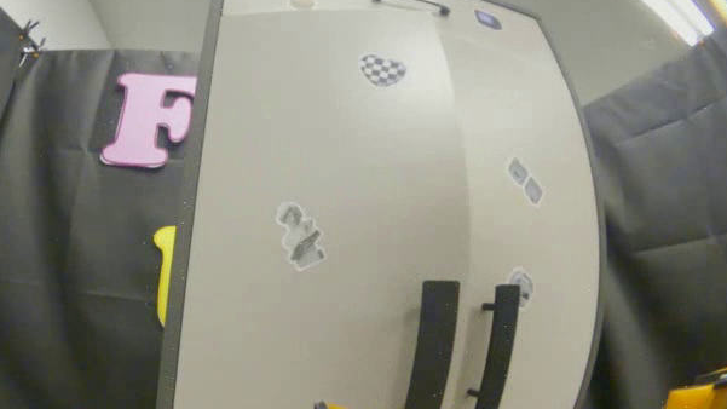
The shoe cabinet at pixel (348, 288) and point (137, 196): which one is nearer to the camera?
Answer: The shoe cabinet at pixel (348, 288) is closer.
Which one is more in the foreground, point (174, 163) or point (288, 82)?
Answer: Point (288, 82).
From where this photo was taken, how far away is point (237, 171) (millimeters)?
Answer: Roughly 368 mm from the viewpoint.
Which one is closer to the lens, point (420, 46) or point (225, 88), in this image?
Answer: Closer: point (225, 88)
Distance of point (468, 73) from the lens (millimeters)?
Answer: I'd estimate 488 mm.
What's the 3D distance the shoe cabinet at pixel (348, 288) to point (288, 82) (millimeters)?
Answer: About 255 mm.
